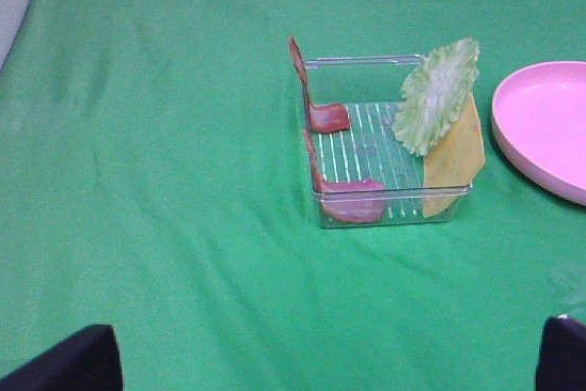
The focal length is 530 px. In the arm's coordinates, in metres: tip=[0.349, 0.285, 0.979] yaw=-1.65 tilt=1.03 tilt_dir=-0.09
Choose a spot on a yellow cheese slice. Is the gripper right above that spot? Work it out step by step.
Yellow cheese slice: pixel (461, 156)
Spot straight below the gripper: below the image
Error right in the image ≈ 0.121 m
Error up in the image ≈ 0.270 m
Image right, in the arm's axes = (cos(yaw), sin(yaw)) = (cos(-1.65), sin(-1.65)) = (-0.079, -0.997)
Image up, in the arm's axes = (-sin(yaw), cos(yaw)) = (0.997, -0.079)
Move = error right * image right + error up * image up = 0.121 * (-0.079, -0.997) + 0.270 * (0.997, -0.079) = (0.260, -0.142) m
Target = tip + move = (0.349, 0.285) + (0.260, -0.142) = (0.609, 0.143) m
Distance to move = sqrt(0.260^2 + (-0.142)^2) = 0.296 m
Lined up (within 0.02 m)? 0.296 >= 0.02, so no
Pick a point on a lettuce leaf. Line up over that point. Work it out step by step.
Lettuce leaf: pixel (438, 92)
Spot straight below the gripper: below the image
Error right in the image ≈ 0.111 m
Error up in the image ≈ 0.356 m
Image right, in the arm's axes = (cos(yaw), sin(yaw)) = (cos(-1.65), sin(-1.65)) = (-0.079, -0.997)
Image up, in the arm's axes = (-sin(yaw), cos(yaw)) = (0.997, -0.079)
Move = error right * image right + error up * image up = 0.111 * (-0.079, -0.997) + 0.356 * (0.997, -0.079) = (0.346, -0.139) m
Target = tip + move = (0.349, 0.285) + (0.346, -0.139) = (0.695, 0.146) m
Distance to move = sqrt(0.346^2 + (-0.139)^2) = 0.373 m
Already lined up (within 0.02 m)? 0.373 >= 0.02, so no
